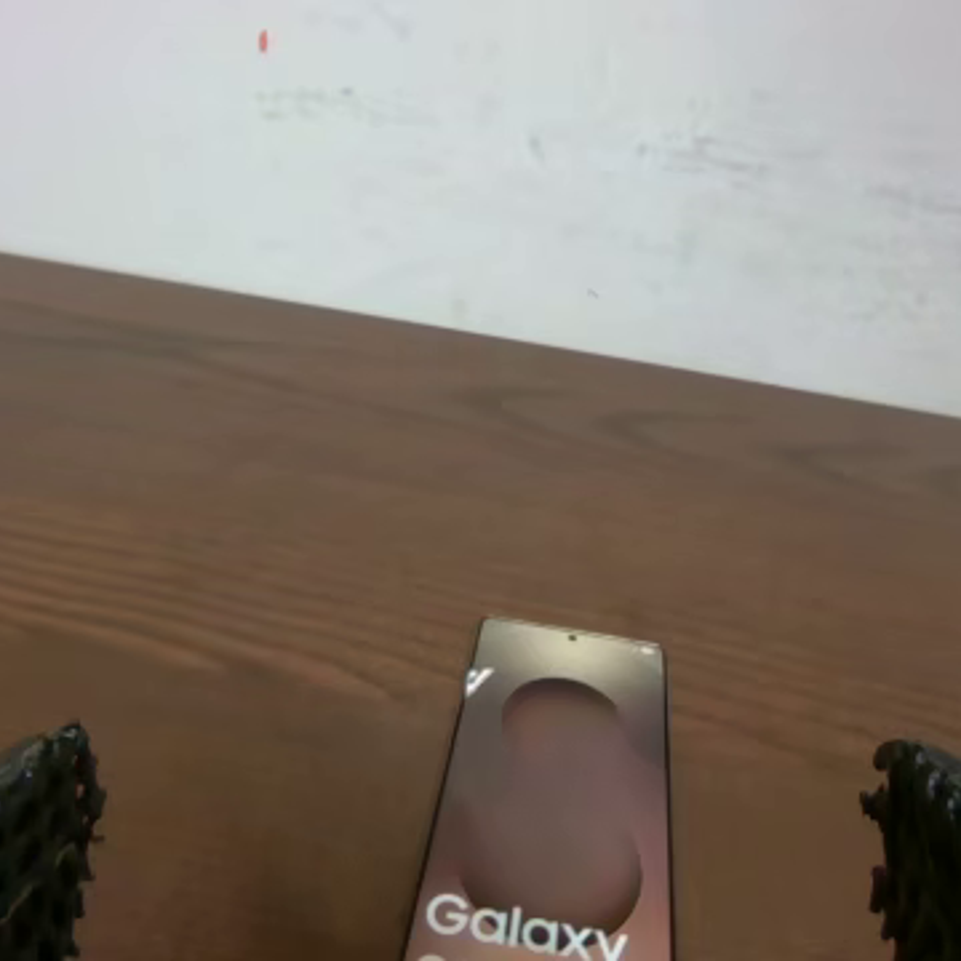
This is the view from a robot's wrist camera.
> Looking at the gripper, is the phone seen at [545, 879] off to its left or its right?
Right, that's it.
> how far forward along the gripper's pointing direction is the phone seen at [545, 879] relative to the finger tips
Answer in cm.
Approx. 11.2 centimetres.
